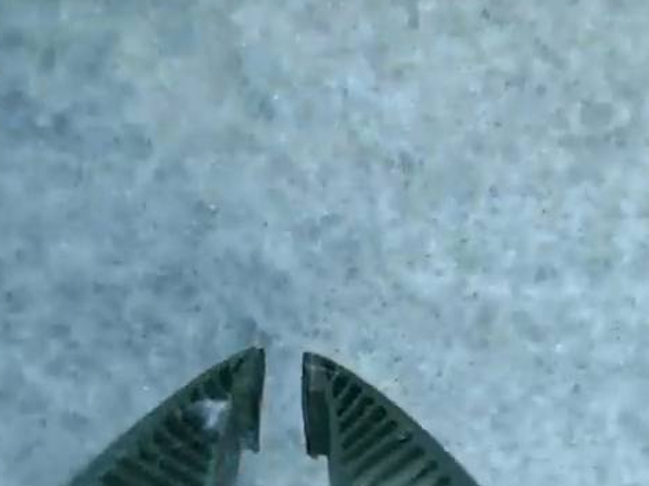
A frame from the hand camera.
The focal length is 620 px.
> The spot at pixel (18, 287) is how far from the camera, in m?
0.131 m
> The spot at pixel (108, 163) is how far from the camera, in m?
0.136 m
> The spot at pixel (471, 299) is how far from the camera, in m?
0.139 m
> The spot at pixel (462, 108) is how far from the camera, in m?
0.145 m
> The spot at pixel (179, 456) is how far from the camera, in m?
0.095 m
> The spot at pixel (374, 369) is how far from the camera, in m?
0.135 m
